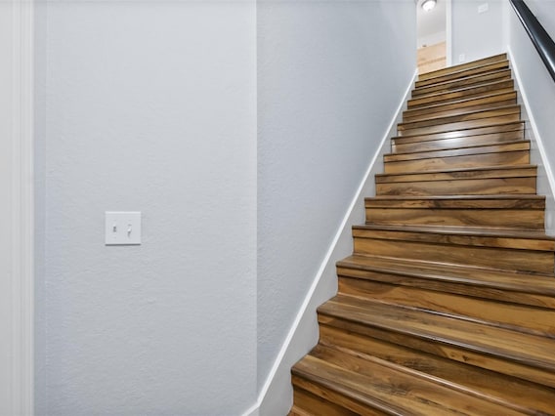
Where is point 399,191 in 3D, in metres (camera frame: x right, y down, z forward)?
(0.86, -0.11, 2.08)

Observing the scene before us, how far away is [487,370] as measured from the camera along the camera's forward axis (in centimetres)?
103

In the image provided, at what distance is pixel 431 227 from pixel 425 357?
31.1 inches

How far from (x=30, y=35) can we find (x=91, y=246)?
57 centimetres

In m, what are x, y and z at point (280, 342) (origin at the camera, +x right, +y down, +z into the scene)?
(0.01, 0.55, 1.21)

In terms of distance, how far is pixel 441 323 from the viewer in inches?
48.7

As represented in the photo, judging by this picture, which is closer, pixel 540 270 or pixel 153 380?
pixel 153 380

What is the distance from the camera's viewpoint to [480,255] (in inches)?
55.8

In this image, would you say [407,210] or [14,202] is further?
[407,210]

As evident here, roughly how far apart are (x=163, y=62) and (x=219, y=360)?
3.37ft

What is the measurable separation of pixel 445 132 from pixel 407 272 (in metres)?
1.51

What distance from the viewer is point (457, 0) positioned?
15.8 feet

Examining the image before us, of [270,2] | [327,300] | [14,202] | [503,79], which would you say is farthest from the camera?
[503,79]

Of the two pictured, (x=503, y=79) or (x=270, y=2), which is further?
(x=503, y=79)

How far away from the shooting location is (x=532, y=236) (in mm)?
1293

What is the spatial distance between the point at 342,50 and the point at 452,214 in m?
1.18

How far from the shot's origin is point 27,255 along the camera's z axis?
75cm

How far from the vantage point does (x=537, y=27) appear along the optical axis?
129 cm

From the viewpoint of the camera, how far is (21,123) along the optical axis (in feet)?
2.46

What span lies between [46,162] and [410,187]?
2.00 m

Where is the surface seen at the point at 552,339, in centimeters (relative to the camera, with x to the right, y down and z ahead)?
(101, 48, 107)

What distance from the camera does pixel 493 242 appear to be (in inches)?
54.3

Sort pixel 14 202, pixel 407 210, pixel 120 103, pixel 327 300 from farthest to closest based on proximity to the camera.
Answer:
pixel 407 210
pixel 327 300
pixel 120 103
pixel 14 202
